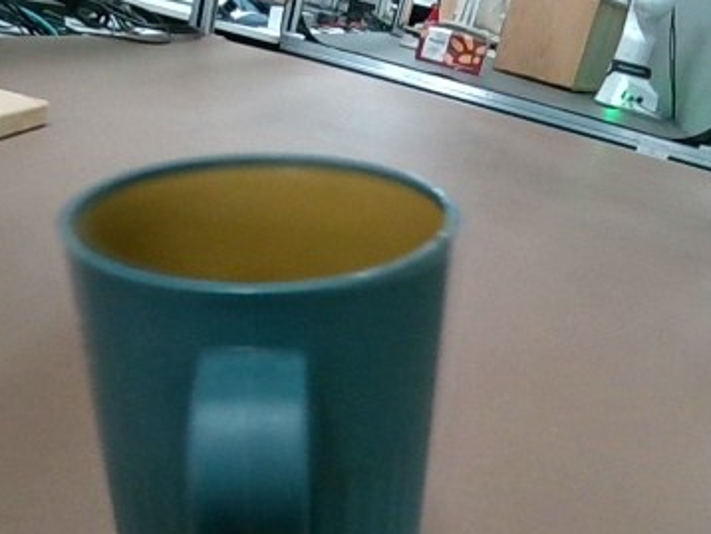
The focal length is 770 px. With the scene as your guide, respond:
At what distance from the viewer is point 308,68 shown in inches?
55.81

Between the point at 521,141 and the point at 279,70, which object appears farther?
the point at 279,70

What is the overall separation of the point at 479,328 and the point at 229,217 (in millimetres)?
245

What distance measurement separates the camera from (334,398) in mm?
139

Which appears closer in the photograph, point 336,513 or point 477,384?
point 336,513

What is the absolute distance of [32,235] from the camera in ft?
1.238

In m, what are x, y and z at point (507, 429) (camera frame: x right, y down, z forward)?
(0.061, 0.066, 0.312)

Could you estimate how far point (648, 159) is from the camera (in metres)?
1.352

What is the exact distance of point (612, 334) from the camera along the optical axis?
45.7 cm

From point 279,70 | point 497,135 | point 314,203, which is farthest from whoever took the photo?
point 279,70

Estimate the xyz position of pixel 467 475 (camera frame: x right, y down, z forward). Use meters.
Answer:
(0.040, 0.074, 0.272)

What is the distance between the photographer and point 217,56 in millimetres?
1269

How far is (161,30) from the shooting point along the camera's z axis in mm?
1350

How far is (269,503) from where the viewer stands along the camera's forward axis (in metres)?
0.110

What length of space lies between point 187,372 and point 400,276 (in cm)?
4.1

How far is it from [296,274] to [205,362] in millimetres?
74

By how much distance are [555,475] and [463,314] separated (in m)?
0.148

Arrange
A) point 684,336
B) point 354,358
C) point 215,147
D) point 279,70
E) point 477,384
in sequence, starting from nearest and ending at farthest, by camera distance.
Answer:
point 354,358 → point 477,384 → point 684,336 → point 215,147 → point 279,70

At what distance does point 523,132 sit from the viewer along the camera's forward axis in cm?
128.1

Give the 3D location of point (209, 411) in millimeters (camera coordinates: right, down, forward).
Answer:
(-22, 22, 115)

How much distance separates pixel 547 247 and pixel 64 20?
2.883 ft

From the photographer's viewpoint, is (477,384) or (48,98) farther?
(48,98)

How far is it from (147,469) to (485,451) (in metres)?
0.174
